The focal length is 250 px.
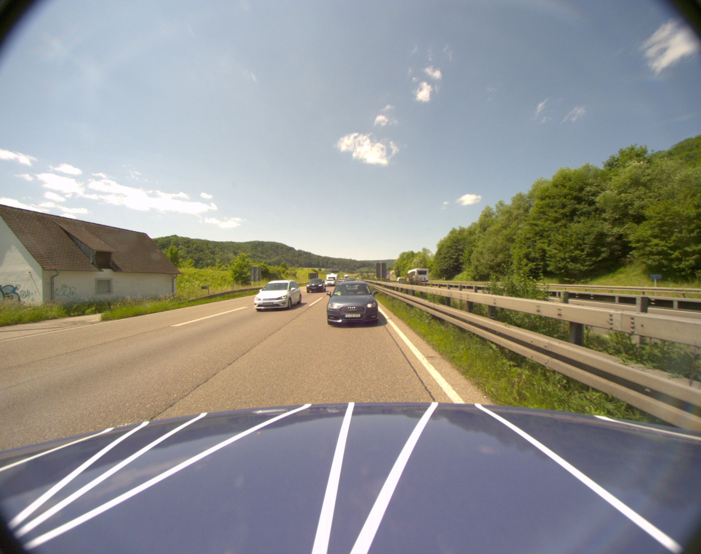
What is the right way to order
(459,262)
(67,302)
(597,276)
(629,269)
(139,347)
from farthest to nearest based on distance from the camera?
(459,262) > (597,276) > (629,269) > (67,302) > (139,347)

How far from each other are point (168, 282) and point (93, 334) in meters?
17.9

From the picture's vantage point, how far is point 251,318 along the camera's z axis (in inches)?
435

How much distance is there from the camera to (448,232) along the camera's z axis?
75.5 meters

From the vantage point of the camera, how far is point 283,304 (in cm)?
1233

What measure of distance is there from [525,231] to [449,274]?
26939mm

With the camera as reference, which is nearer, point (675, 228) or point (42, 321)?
point (42, 321)

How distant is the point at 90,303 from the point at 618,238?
46811mm

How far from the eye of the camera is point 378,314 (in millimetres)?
10829

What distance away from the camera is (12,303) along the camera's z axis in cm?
1549

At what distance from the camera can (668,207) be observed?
18.3 meters

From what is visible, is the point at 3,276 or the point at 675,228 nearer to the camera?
the point at 3,276

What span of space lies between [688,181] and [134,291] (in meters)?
46.0

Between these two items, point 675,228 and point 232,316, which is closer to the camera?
point 232,316

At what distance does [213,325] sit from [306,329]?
4.27 metres

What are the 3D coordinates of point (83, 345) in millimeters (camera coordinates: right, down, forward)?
(-7869, 1918, 7211)

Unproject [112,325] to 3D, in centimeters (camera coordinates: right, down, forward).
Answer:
(-1090, 205, 1120)

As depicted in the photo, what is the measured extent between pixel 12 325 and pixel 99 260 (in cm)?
724

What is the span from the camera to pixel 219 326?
30.3 feet

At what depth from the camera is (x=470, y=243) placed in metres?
54.9

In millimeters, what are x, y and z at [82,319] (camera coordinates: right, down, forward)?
(-16155, 2346, 14749)

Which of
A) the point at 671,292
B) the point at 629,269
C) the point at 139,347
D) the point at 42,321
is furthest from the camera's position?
the point at 629,269

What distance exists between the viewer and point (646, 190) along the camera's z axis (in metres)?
23.7
